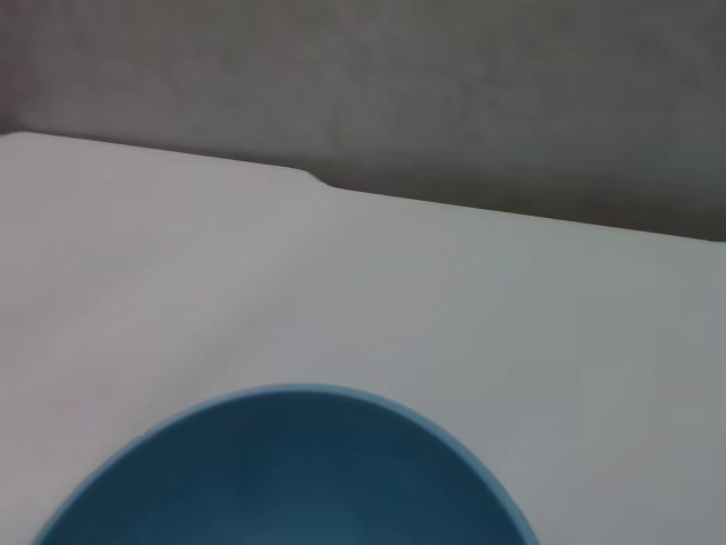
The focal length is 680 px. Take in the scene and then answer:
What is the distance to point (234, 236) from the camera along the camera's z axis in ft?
1.708

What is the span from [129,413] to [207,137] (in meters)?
0.315

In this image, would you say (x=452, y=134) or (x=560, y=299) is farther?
(x=452, y=134)

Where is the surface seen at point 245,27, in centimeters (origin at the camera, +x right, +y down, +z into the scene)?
(-9.8, -19.3, 54.1)

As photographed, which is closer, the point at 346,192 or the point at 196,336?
the point at 196,336

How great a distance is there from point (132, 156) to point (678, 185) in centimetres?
46.7

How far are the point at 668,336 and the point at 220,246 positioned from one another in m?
0.310

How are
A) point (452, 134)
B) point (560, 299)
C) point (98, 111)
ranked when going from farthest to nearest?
point (98, 111), point (452, 134), point (560, 299)

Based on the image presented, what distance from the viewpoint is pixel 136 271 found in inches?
19.51

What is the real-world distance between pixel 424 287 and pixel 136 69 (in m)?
0.345

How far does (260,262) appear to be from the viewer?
49.1 cm

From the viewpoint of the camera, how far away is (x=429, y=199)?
57.4 centimetres

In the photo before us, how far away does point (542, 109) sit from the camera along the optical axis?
0.491 meters

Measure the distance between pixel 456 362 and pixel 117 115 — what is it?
0.435 m

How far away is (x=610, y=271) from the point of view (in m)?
0.446

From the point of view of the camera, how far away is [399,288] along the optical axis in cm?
45.4

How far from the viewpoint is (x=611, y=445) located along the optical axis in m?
0.345

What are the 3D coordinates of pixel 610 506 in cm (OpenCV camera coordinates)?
(11.1, 10.7, 31.9)

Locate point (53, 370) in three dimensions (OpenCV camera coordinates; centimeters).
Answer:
(-19.1, 5.8, 41.8)

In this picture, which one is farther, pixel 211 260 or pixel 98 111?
pixel 98 111

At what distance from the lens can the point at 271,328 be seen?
435 millimetres

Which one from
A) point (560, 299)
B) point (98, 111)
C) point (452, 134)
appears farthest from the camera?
point (98, 111)

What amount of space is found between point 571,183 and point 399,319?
18.5 cm
